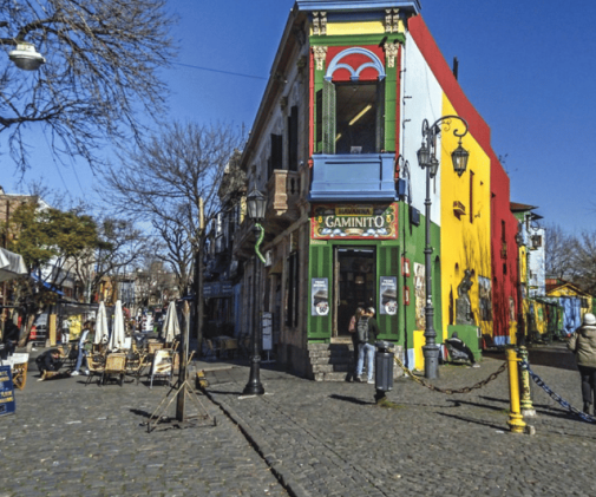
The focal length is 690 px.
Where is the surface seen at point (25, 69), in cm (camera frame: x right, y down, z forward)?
(-341, -224, 870)

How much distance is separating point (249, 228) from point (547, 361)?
36.3ft

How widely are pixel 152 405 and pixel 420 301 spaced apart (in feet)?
26.9

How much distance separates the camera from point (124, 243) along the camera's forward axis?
47.4 metres

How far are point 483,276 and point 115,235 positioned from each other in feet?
82.3

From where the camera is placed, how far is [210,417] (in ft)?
35.0

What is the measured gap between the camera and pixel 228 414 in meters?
11.1

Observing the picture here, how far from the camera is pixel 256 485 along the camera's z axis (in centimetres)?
659

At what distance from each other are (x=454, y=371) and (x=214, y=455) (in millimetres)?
11087

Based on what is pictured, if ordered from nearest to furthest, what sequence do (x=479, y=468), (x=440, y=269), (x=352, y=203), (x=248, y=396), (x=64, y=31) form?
1. (x=479, y=468)
2. (x=64, y=31)
3. (x=248, y=396)
4. (x=352, y=203)
5. (x=440, y=269)

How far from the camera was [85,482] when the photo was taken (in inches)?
264

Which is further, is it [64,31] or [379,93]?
[379,93]

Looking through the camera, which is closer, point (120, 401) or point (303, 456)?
point (303, 456)

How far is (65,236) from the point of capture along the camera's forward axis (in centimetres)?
3507

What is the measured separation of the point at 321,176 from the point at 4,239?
2392 cm

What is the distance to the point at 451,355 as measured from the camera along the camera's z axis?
64.3ft

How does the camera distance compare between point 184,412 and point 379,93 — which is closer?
point 184,412

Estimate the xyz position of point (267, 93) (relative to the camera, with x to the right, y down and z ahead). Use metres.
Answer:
(-1.07, -5.39, 24.12)

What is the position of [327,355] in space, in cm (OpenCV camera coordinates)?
(69, 251, 1622)

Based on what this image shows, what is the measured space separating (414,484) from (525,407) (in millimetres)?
4709

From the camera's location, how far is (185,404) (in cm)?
1265

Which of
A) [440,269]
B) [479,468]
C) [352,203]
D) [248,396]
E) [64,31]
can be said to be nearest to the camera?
[479,468]

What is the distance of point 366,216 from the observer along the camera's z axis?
54.5 ft
